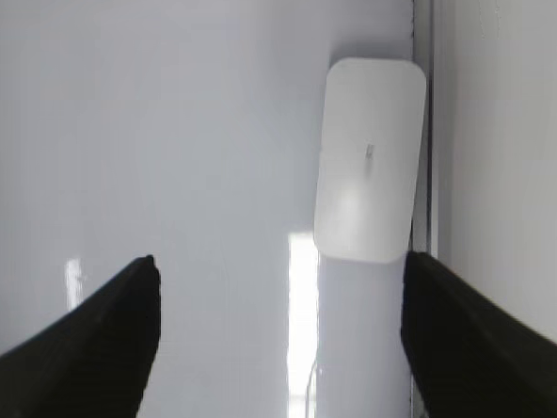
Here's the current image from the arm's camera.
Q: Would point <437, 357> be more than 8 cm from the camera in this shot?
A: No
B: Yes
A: B
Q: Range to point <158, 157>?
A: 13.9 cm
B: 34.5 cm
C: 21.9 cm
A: B
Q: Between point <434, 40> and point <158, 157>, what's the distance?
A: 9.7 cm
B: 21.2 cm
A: B
